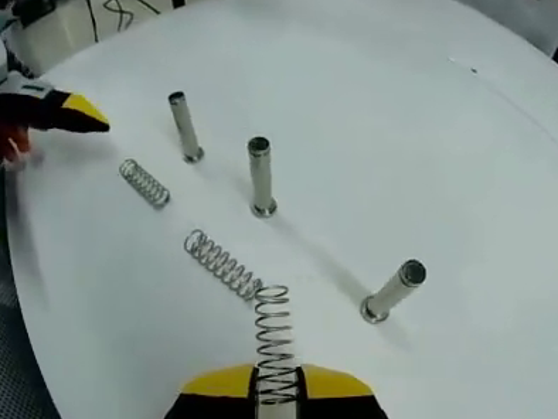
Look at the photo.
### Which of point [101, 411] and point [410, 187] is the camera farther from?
Point [410, 187].

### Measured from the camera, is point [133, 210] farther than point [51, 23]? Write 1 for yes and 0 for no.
0

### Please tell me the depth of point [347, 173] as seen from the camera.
22.1 centimetres.

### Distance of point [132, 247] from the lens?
18.5 centimetres.

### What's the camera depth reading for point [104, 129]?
21.3 centimetres.

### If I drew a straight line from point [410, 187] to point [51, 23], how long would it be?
284.9 centimetres.

